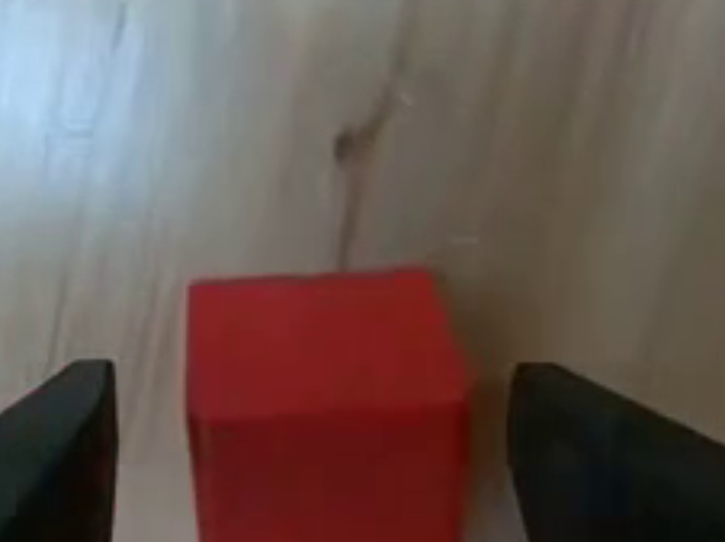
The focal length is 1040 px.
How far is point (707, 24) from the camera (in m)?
0.13
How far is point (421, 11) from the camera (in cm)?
12.7
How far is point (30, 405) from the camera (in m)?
0.09
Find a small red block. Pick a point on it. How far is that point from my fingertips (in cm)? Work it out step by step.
Where the fingertips would meet: at (326, 412), depth ≈ 11.0 cm
Small red block: at (319, 485), depth ≈ 11.1 cm
Ahead = object depth - fingertip depth = 11.1 - 11.0 = 0.1 cm
Right of the fingertips ≈ -0.1 cm
Down from the fingertips ≈ 0.8 cm
Distance = √(ahead² + right² + down²) = √(0.1² + (-0.1)² + 0.8²) = 0.8 cm
